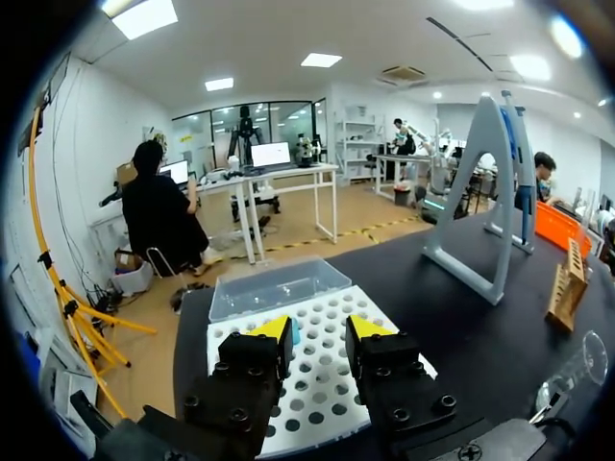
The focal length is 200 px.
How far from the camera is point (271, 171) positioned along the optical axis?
1.54 metres

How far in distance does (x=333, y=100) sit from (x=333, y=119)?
0.49 metres

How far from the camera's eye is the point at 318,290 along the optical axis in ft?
0.78

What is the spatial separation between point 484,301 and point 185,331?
0.40 meters

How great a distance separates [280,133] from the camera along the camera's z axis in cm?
509.8

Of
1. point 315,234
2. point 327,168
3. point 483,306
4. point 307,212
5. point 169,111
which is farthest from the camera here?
point 169,111

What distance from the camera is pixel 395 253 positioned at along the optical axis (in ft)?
1.11

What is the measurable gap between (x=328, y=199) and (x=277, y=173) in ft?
6.53

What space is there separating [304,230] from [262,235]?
0.48m

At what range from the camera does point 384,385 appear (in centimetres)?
6.0

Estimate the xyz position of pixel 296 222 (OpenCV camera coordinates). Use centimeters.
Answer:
(-26.4, -22.7, 255.2)

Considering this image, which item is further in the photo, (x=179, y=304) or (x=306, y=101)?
(x=306, y=101)

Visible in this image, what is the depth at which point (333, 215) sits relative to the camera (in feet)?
6.14

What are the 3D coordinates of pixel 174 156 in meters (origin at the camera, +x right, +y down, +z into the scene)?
(-3.736, -2.207, 4.027)

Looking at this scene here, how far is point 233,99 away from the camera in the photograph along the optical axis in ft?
13.52

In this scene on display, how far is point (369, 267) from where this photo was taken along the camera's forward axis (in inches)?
12.06

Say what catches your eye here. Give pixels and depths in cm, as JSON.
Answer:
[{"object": "tip box", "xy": [318, 383], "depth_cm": 9.4}]
